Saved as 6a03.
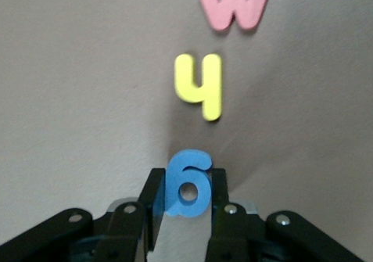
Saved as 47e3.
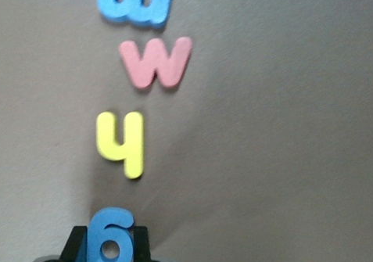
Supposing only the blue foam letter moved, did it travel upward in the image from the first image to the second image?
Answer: no
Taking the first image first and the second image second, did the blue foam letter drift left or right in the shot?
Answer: left
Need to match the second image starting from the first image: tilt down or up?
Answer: up
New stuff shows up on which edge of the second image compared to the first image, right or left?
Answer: right
